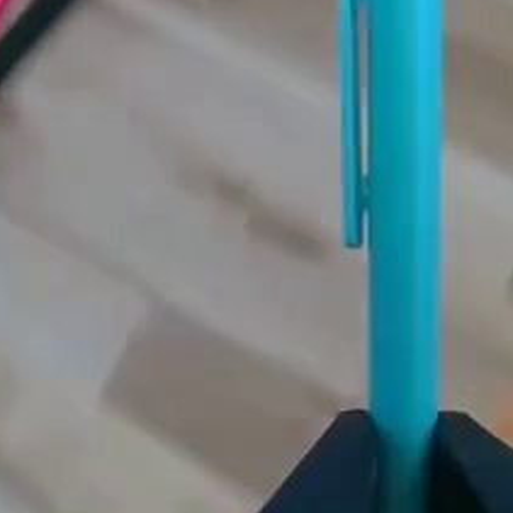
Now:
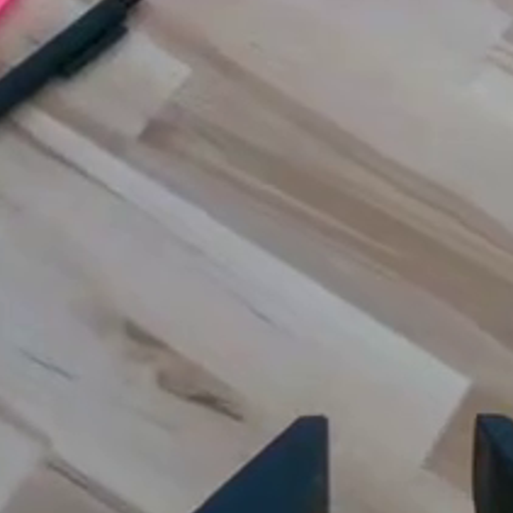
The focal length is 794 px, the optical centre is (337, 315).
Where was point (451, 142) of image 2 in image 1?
out of view
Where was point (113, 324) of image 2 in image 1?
[201, 178]
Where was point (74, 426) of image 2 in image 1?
[176, 276]
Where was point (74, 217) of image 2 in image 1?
[156, 79]
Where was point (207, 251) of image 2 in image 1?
[283, 97]
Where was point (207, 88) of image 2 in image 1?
out of view
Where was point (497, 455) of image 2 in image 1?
on the gripper
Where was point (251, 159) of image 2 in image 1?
out of view
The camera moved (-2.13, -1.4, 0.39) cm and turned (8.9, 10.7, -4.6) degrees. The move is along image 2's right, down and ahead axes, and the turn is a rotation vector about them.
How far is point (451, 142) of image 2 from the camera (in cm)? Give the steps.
In image 1: out of view, so can't triangulate
Depth by eye ≈ 28.1 cm
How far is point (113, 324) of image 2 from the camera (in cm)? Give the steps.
In image 1: (201, 178)
Lens distortion: small
With the camera's turn undone = (201, 178) rotated by (-8.9, -10.7, 4.6) degrees = (52, 282)
Parallax in x = 52 − 113 = -61 px
Pixels from centre = 52 − 337 = -285 px
Depth = (focal length × move right − pixels from centre × move ahead) ÷ parallax = (794 × (-2.13) − (-285) × 0.39) ÷ (-61) = (-1691.22 − (-111.15)) ÷ (-61) = -1580.07 ÷ (-61) = 25.9 cm
